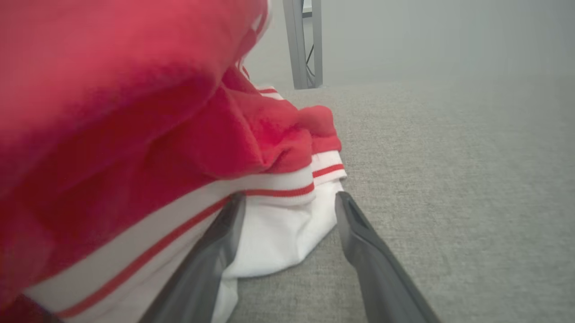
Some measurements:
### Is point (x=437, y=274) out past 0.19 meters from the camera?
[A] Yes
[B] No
B

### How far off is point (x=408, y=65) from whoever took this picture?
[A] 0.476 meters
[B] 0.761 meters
A

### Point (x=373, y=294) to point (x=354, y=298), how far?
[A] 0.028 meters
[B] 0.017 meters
A

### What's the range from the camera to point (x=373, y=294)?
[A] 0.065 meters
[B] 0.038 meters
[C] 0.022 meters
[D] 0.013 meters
A

